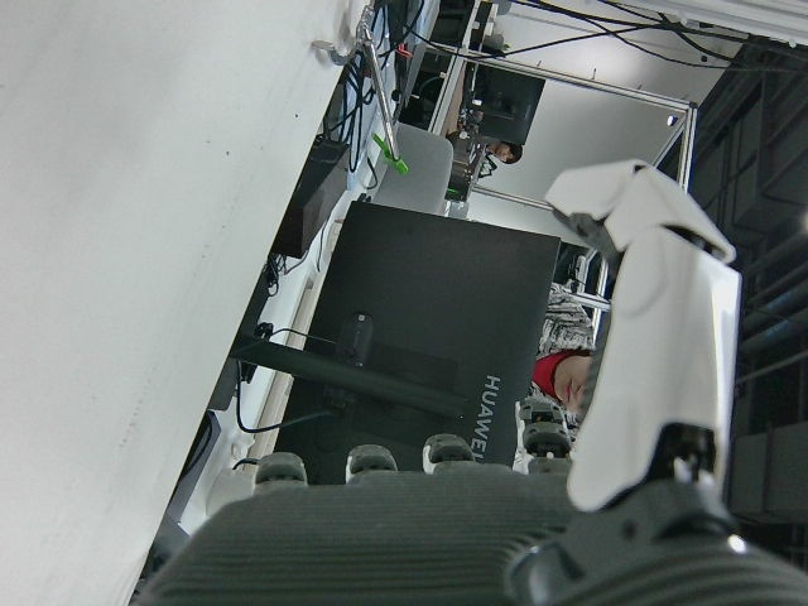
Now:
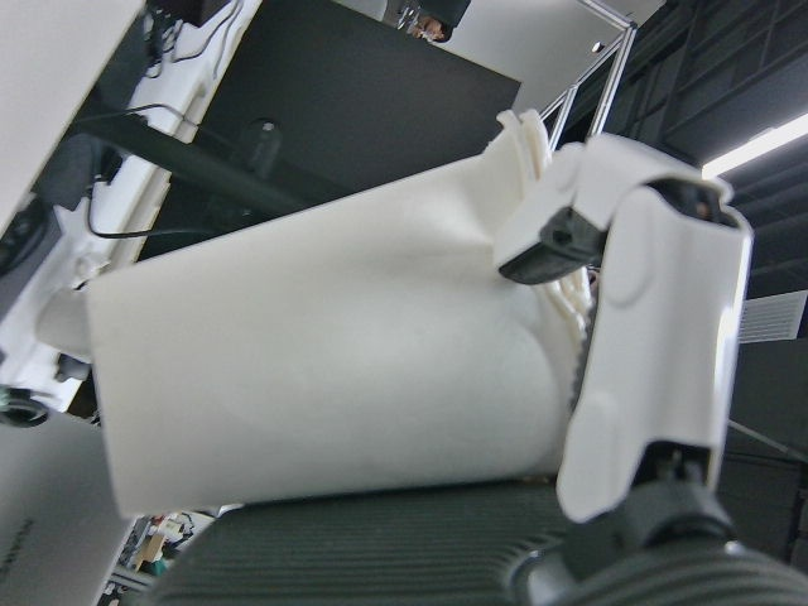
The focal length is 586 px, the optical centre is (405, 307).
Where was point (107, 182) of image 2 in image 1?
[248, 381]
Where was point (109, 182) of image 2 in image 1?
[249, 381]
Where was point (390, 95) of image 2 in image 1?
[453, 272]
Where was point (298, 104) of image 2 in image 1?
[382, 295]
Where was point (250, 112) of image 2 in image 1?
[347, 308]
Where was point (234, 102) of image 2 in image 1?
[333, 305]
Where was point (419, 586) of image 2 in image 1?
on the gripper
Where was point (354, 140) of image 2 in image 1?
[430, 315]
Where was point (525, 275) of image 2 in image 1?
hidden
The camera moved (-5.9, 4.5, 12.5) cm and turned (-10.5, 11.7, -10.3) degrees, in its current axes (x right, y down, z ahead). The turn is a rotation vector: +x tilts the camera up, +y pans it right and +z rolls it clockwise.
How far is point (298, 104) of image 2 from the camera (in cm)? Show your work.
In image 1: (382, 295)
Lens distortion: small
Corrected for the turn = (382, 295) rotated by (10.5, -11.7, 10.3) degrees = (271, 169)
Disparity in y = 169 - 104 = 65 px
Pixels from centre = 169 - 307 = -138 px
Depth = (focal length * move down - pixels from centre * move ahead) / disparity = (586 * 4.5 - (-138) * 12.5) / 65 = (2637 - (-1725)) / 65 = 4362 / 65 = 67.1 cm
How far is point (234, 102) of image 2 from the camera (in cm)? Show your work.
In image 1: (333, 305)
Lens distortion: small
Corrected for the turn = (333, 305) rotated by (10.5, -11.7, 10.3) degrees = (216, 169)
Disparity in y = 169 - 102 = 67 px
Pixels from centre = 169 - 307 = -138 px
Depth = (focal length * move down - pixels from centre * move ahead) / disparity = (586 * 4.5 - (-138) * 12.5) / 67 = (2637 - (-1725)) / 67 = 4362 / 67 = 65.1 cm
